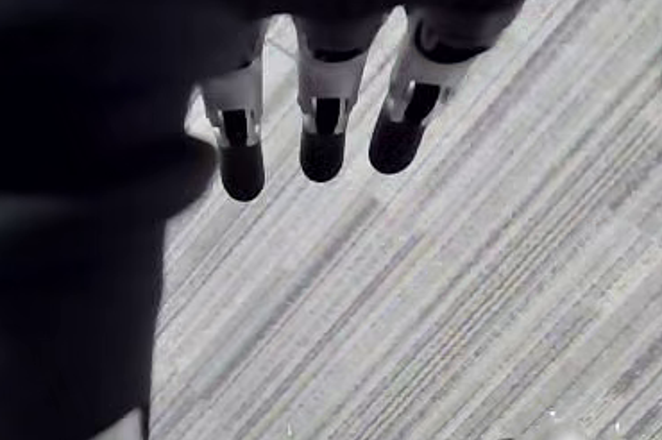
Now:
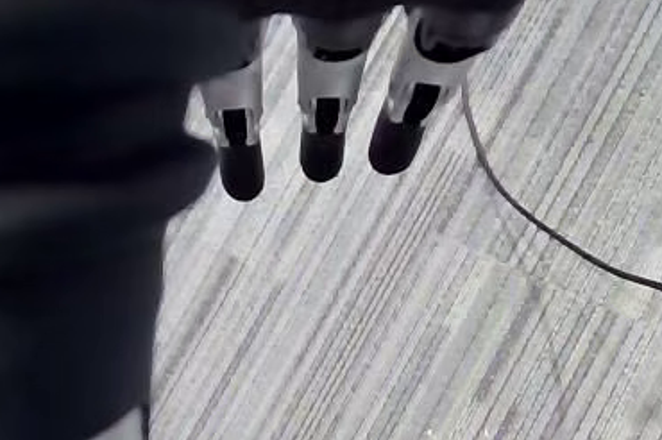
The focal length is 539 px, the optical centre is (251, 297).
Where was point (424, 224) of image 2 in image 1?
[596, 197]
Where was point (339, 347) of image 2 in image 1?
[470, 309]
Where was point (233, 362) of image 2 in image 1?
[356, 303]
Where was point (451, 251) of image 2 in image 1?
[621, 231]
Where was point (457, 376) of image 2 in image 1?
[596, 362]
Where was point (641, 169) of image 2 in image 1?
out of view
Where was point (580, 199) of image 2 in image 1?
out of view
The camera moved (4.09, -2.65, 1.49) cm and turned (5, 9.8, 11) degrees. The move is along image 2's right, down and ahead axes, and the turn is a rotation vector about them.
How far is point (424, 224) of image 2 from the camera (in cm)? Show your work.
In image 1: (596, 197)
Lens distortion: small
Without the rotation = (596, 197) rotated by (-5, -9.8, -11) degrees = (456, 202)
Disparity in x = 456 - 424 = 32 px
Pixels from centre = 456 - 251 = 205 px
Depth = (focal length * move right - pixels from centre * move ahead) / disparity = (539 * 4.09 - 205 * 1.49) / 32 = (2204.51 - 305.45) / 32 = 1899.06 / 32 = 59.3 cm
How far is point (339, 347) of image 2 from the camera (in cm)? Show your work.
In image 1: (470, 309)
Lens distortion: small
Without the rotation = (470, 309) rotated by (-5, -9.8, -11) degrees = (372, 323)
Disparity in x = 372 - 339 = 33 px
Pixels from centre = 372 - 251 = 121 px
Depth = (focal length * move right - pixels from centre * move ahead) / disparity = (539 * 4.09 - 121 * 1.49) / 33 = (2204.51 - 180.29) / 33 = 2024.22 / 33 = 61.3 cm
